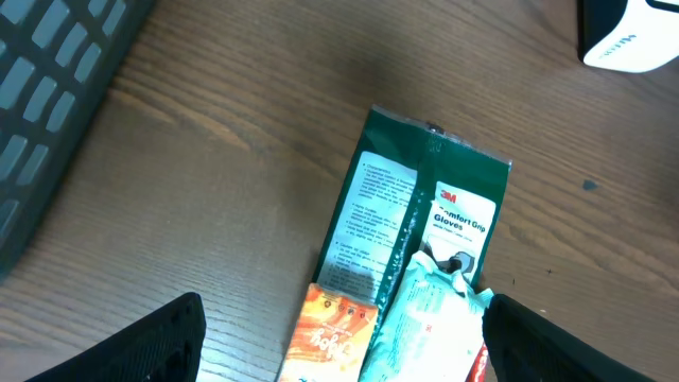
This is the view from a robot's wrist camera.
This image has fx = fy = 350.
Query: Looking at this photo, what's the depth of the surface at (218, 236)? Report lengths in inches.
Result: About 10.5 in.
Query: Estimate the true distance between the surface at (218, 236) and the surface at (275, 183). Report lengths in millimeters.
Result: About 60 mm.
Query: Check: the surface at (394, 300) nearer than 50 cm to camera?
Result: Yes.
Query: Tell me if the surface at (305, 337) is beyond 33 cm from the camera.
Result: No.
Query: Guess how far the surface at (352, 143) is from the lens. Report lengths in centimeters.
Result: About 29.5 cm.
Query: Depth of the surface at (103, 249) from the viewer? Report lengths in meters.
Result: About 0.250 m.
